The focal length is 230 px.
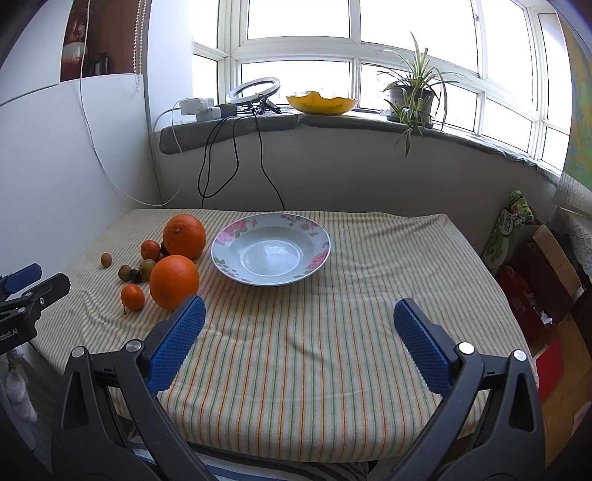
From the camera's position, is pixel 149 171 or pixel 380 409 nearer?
pixel 380 409

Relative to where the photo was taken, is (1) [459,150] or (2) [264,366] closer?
(2) [264,366]

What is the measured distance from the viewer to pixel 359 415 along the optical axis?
0.501ft

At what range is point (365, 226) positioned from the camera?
1.408 feet

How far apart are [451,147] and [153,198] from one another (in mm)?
918

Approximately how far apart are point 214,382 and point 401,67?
1506 millimetres

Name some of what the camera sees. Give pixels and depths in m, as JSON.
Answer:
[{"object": "empty floral plate", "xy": [270, 249], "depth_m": 0.367}, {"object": "potted plant", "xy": [413, 93], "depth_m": 0.408}]

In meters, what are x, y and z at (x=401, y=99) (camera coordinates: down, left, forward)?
(-0.370, -0.286, 0.502)

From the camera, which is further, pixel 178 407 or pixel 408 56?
pixel 408 56

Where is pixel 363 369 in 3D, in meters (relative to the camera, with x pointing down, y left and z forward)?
(0.138, -0.067, 0.195)

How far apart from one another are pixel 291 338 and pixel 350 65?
4.437ft

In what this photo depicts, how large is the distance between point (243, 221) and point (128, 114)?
1.616 feet

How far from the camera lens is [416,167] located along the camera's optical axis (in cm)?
54.7

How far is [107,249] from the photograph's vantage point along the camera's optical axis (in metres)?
0.365

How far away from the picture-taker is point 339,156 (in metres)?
0.556

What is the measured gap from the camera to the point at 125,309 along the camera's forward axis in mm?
246

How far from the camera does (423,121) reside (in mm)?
467

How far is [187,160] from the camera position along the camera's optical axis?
0.582 m
